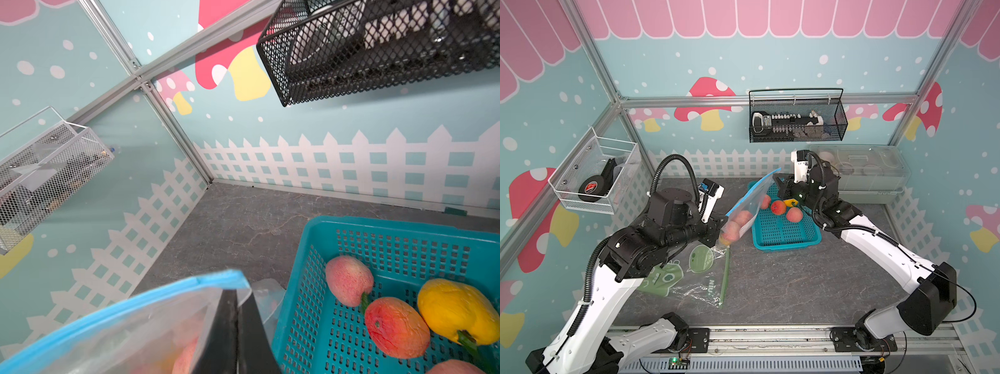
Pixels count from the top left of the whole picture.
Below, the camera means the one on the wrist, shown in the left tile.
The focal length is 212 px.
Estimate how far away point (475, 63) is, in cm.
16.9
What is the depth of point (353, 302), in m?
0.344
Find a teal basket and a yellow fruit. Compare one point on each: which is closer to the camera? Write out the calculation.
Teal basket: pixel (397, 225), depth ≈ 32.8 cm
Yellow fruit: pixel (460, 310), depth ≈ 26.4 cm
Compare the depths: 26.4 < 32.8
Closer: yellow fruit
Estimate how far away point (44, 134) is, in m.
0.486
